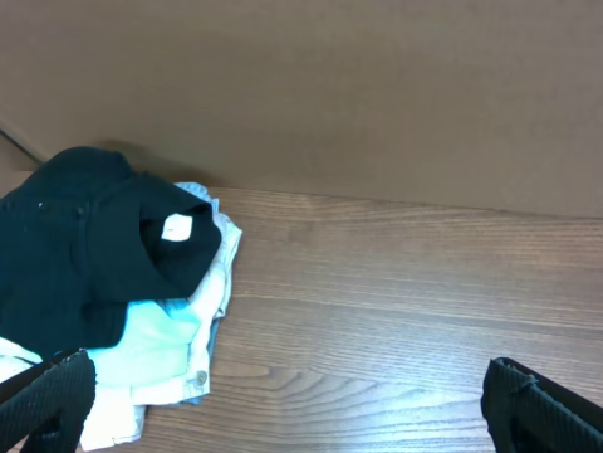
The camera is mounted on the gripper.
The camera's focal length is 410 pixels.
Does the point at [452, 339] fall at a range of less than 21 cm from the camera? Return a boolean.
false
